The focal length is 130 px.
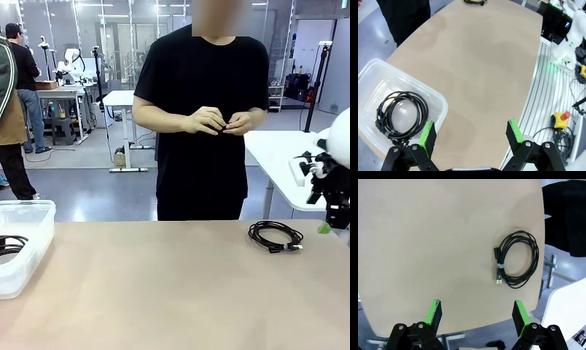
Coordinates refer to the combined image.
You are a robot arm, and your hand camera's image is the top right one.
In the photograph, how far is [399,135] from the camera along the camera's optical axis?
31.6 cm

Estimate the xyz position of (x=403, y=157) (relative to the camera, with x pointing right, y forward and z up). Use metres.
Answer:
(-0.055, 0.083, -0.056)

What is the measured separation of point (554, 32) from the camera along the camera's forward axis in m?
2.066

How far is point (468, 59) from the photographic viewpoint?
51.6cm

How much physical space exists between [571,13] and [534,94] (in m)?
1.791

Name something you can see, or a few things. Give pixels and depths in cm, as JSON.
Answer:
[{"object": "bin", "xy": [438, 98], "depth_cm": 31.9}, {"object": "red stop button", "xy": [561, 119], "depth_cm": 52.5}]

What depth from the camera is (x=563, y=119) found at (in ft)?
1.681

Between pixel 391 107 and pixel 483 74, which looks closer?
pixel 391 107

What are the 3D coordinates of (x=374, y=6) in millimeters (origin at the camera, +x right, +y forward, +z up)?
(-2344, 1972, 1945)

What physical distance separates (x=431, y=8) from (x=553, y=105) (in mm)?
2513

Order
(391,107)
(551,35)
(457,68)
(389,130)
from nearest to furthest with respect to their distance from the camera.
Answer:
1. (389,130)
2. (391,107)
3. (457,68)
4. (551,35)

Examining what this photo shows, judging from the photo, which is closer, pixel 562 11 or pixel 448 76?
pixel 448 76

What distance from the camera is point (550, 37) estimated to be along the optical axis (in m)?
1.858

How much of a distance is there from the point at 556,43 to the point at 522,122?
2092 millimetres

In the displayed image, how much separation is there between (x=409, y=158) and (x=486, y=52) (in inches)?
20.15

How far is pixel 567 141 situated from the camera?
1.732 feet

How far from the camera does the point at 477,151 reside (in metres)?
0.371

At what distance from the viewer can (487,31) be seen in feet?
1.987
